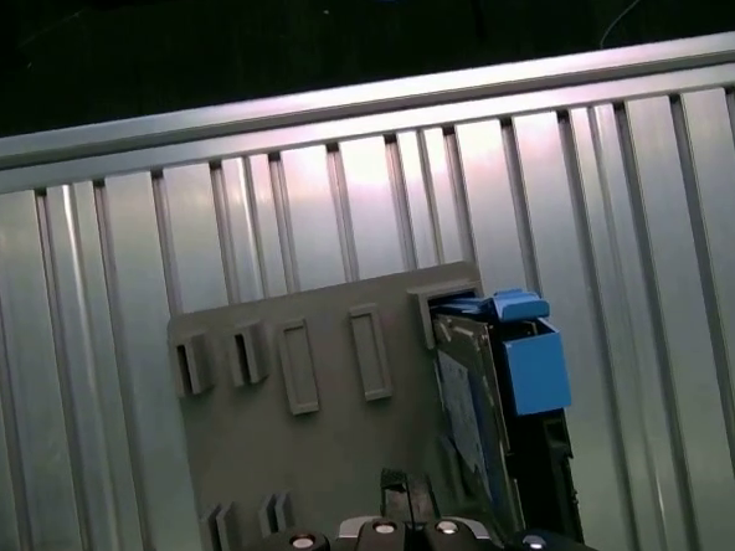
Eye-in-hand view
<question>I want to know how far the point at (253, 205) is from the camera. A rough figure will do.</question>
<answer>About 33 centimeters.</answer>
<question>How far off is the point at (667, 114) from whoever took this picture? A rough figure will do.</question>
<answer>About 33 centimeters.</answer>
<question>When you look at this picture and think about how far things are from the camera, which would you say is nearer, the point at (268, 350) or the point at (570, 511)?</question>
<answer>The point at (570, 511).</answer>
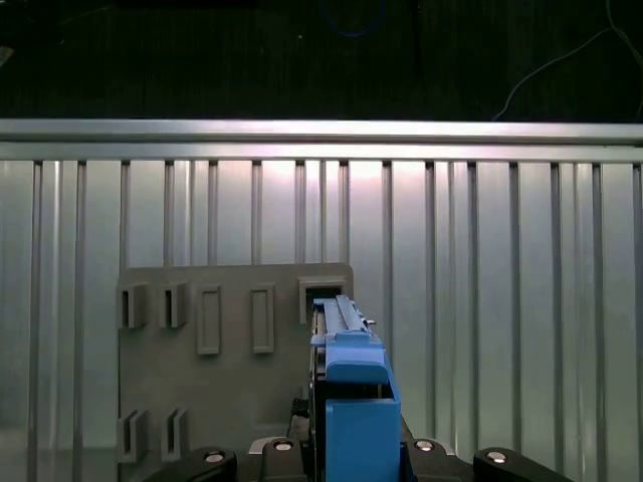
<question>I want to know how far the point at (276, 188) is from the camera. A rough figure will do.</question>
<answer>About 36 centimeters.</answer>
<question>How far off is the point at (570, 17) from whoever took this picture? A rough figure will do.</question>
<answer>About 118 centimeters.</answer>
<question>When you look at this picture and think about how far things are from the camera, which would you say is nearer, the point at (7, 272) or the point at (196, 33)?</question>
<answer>The point at (7, 272).</answer>
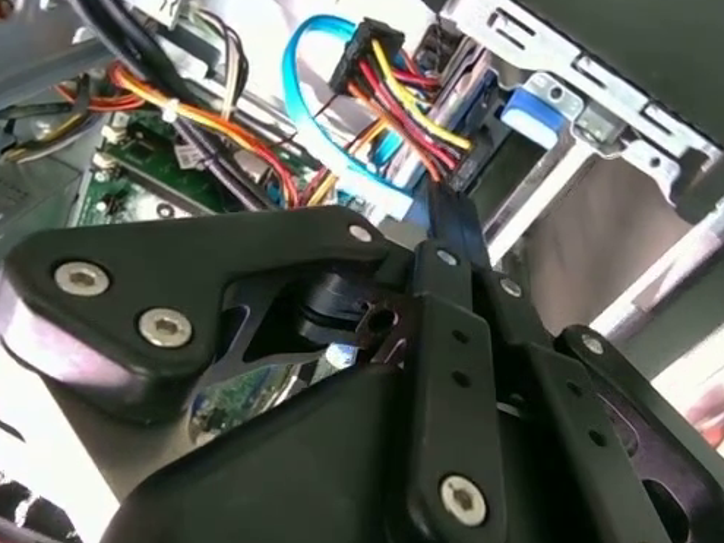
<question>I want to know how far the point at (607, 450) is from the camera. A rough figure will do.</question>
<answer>About 8 centimeters.</answer>
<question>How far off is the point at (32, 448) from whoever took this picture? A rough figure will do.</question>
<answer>About 8 centimeters.</answer>
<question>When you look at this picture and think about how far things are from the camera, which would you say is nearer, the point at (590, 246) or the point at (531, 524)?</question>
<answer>The point at (531, 524).</answer>
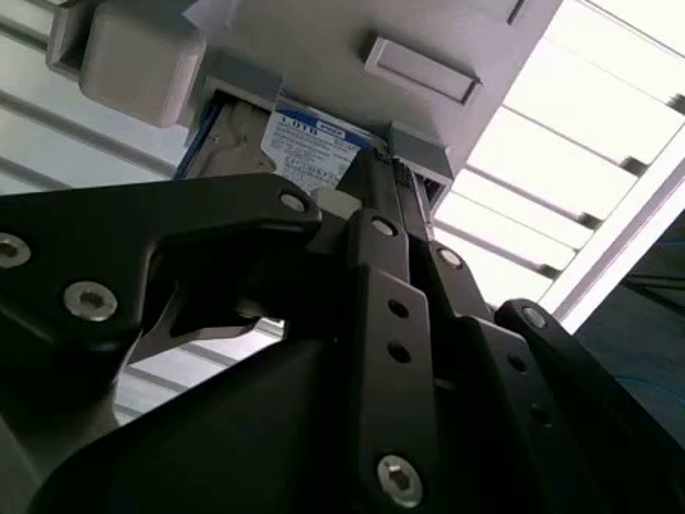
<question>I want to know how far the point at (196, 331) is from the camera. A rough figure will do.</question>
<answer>About 11 centimeters.</answer>
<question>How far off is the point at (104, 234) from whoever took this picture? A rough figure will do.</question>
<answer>About 9 centimeters.</answer>
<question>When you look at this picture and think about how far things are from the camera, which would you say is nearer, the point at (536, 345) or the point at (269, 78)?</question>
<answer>The point at (536, 345).</answer>
